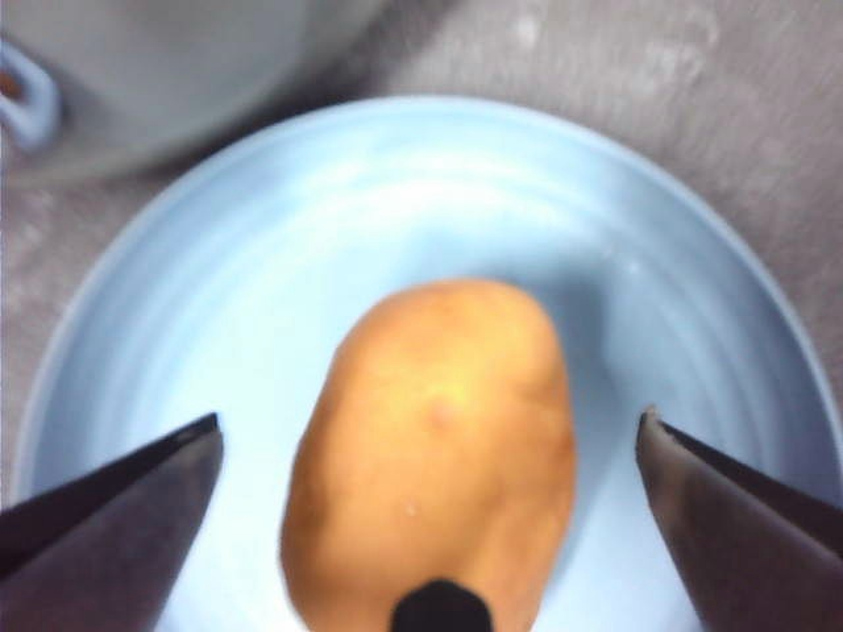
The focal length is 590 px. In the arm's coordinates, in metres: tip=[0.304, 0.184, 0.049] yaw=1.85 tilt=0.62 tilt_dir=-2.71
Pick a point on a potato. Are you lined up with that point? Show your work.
Potato: pixel (441, 436)
Where the gripper would land if it went straight down: (431, 428)
Error right in the image ~ 0.004 m
Error up in the image ~ -0.003 m
Image right, in the arm's axes = (cos(yaw), sin(yaw)) = (cos(1.85), sin(1.85)) = (-0.276, 0.961)
Image up, in the arm's axes = (-sin(yaw), cos(yaw)) = (-0.961, -0.276)
Move = error right * image right + error up * image up = 0.004 * (-0.276, 0.961) + (-0.003) * (-0.961, -0.276) = (0.002, 0.005) m
Target = tip + move = (0.304, 0.184) + (0.002, 0.005) = (0.306, 0.189) m
Distance to move = sqrt(0.002**2 + 0.005**2) = 0.005 m
Lined up (within 0.02 m)? 0.005 < 0.02, so yes
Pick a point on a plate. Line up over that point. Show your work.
Plate: pixel (397, 198)
Where the gripper would land if it went straight down: (431, 428)
Error right in the image ~ -0.012 m
Error up in the image ~ 0.066 m
Image right, in the arm's axes = (cos(yaw), sin(yaw)) = (cos(1.85), sin(1.85)) = (-0.276, 0.961)
Image up, in the arm's axes = (-sin(yaw), cos(yaw)) = (-0.961, -0.276)
Move = error right * image right + error up * image up = -0.012 * (-0.276, 0.961) + 0.066 * (-0.961, -0.276) = (-0.060, -0.030) m
Target = tip + move = (0.304, 0.184) + (-0.060, -0.030) = (0.244, 0.154) m
Distance to move = sqrt((-0.060)**2 + (-0.030)**2) = 0.067 m
Lined up to begin with (within 0.02 m)? 0.067 >= 0.02, so no
